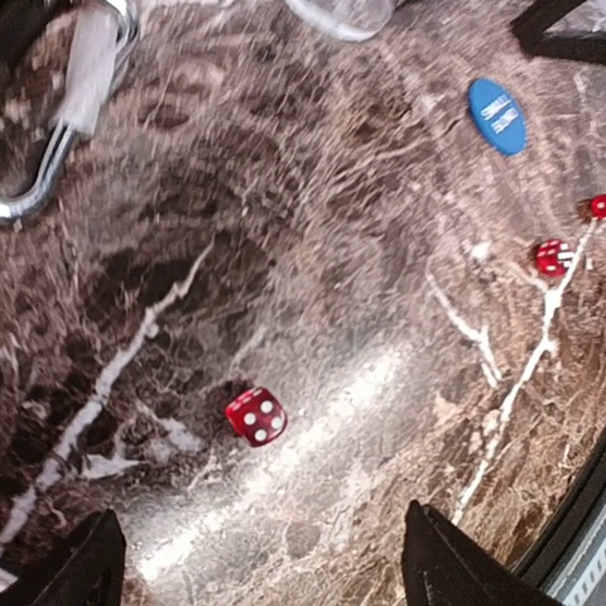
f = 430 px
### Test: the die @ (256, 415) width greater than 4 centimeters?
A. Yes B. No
B. No

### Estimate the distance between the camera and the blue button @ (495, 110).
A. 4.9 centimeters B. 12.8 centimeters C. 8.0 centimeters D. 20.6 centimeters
D. 20.6 centimeters

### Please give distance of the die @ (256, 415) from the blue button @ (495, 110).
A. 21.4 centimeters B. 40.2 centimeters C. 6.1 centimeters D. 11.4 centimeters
A. 21.4 centimeters

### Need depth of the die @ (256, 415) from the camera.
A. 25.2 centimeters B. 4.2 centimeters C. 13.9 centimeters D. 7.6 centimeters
C. 13.9 centimeters

